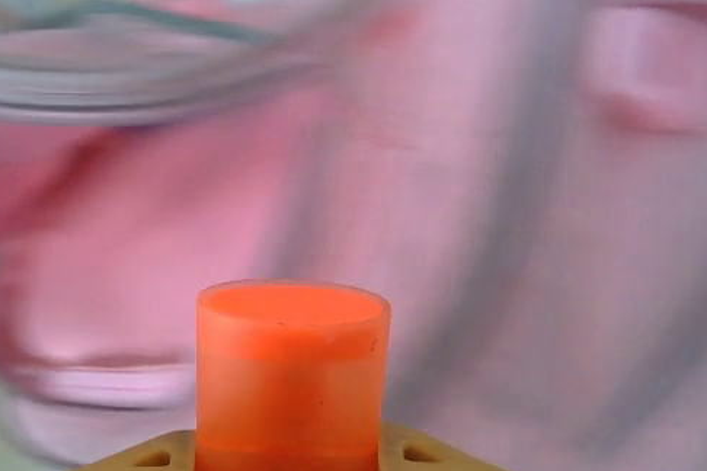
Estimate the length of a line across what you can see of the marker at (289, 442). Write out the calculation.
Physical size ≈ 2.4 cm
Edge pixels: (197, 441), (377, 443)
Size in pixels = √((377 − 197)² + (443 − 441)²) = 180 px
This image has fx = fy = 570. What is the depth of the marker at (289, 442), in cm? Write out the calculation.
Depth = focal length × physical size / size in pixels = 570 × 2.4 / 180 = 7.6 cm
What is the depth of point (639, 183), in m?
0.16
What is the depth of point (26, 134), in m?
0.15
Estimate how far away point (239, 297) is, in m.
0.08
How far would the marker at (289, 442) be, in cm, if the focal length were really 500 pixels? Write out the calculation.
Depth = focal length × physical size / size in pixels = 500 × 2.4 / 180 = 6.7 cm
